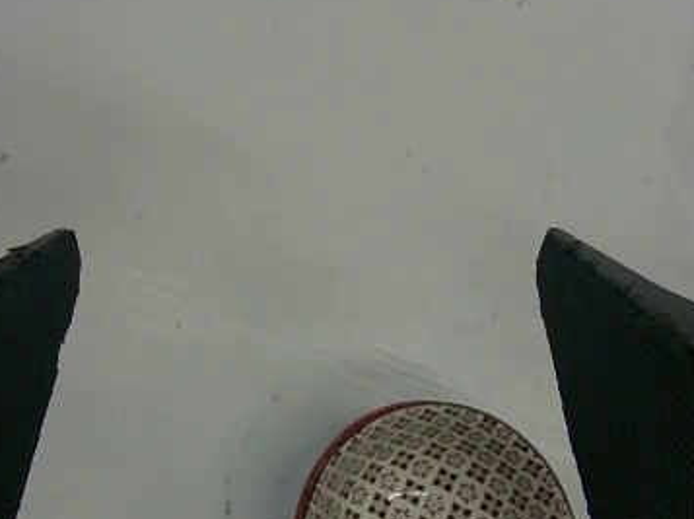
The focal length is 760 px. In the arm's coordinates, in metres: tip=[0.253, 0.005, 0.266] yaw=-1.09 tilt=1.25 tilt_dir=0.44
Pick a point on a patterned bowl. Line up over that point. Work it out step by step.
Patterned bowl: pixel (434, 518)
Where the gripper would land: (247, 411)
Gap right in the picture ≈ 0.088 m
Gap up in the picture ≈ -0.049 m
Picture right, in the arm's axes = (cos(yaw), sin(yaw)) = (cos(-1.09), sin(-1.09)) = (0.462, -0.887)
Picture up, in the arm's axes = (-sin(yaw), cos(yaw)) = (0.887, 0.462)
Move = gap right · picture right + gap up · picture up = 0.088 · (0.462, -0.887) + (-0.049) · (0.887, 0.462) = (-0.003, -0.101) m
New position = tip + move = (0.253, 0.005) + (-0.003, -0.101) = (0.250, -0.096) m
Distance to move = √((-0.003)² + (-0.101)²) = 0.101 m
Lined up before moving (within 0.02 m)? 0.101 ≥ 0.02, so no
